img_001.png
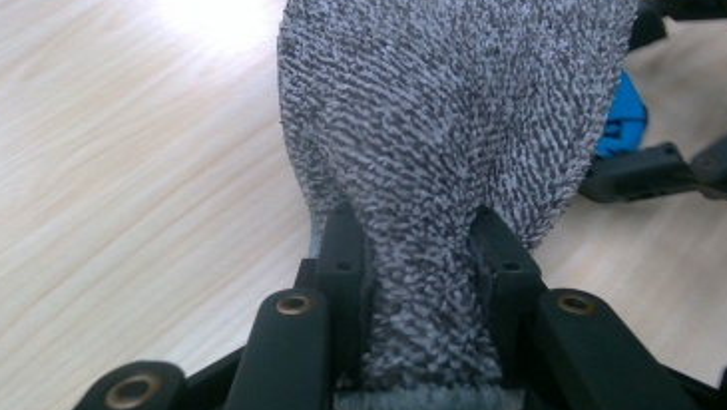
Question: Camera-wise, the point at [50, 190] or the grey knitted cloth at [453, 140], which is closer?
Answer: grey knitted cloth at [453, 140]

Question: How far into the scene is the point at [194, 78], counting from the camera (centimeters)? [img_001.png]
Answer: 22.9

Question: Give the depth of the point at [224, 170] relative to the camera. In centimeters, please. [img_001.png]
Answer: 20.5

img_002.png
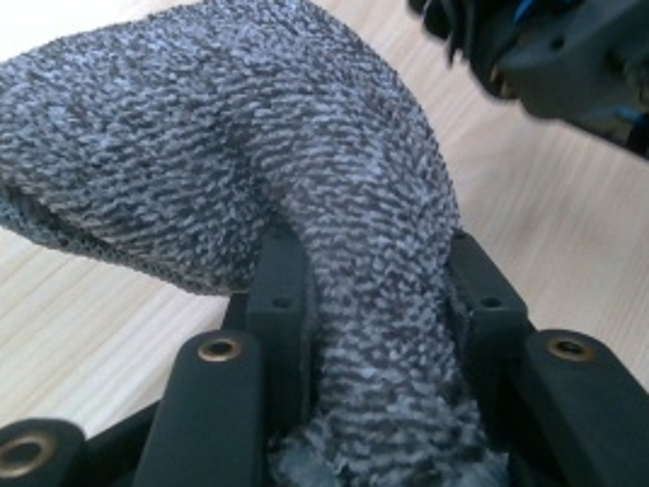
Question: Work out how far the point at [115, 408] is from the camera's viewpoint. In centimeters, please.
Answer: 19.6

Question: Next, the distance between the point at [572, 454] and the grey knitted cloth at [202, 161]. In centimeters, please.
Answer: 6.8

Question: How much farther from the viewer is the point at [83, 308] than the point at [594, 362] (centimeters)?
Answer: 14.7

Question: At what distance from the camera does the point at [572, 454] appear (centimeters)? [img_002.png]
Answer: 5.4

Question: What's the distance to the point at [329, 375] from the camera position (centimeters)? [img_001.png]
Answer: 5.7

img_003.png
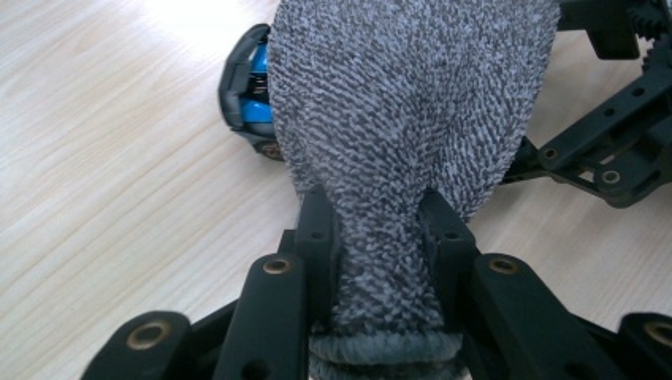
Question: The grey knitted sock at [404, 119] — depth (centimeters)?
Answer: 8.8

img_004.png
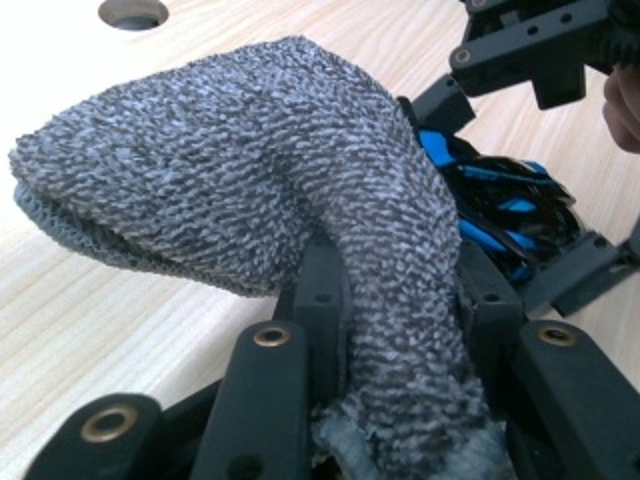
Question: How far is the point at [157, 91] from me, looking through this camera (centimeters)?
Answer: 9.9

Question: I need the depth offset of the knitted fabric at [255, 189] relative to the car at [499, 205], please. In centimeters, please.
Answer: -4.0

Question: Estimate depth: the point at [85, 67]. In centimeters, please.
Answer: 30.1

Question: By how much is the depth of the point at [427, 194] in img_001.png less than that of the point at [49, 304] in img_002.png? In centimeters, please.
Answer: 13.1

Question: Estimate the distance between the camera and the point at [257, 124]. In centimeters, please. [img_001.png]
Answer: 21.5

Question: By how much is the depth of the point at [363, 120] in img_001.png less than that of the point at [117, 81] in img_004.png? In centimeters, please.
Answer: 20.8

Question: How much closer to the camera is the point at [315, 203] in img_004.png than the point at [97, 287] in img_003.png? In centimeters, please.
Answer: 7.8

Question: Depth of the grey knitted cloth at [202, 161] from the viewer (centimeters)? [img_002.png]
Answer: 8.9

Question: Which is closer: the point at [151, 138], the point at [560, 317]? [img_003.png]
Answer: point at [560, 317]

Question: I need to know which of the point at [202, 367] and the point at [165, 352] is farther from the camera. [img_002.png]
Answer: point at [165, 352]

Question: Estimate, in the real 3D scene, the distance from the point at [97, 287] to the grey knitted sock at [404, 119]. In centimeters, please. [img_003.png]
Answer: 17.6

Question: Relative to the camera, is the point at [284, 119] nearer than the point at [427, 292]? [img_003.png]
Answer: Nope

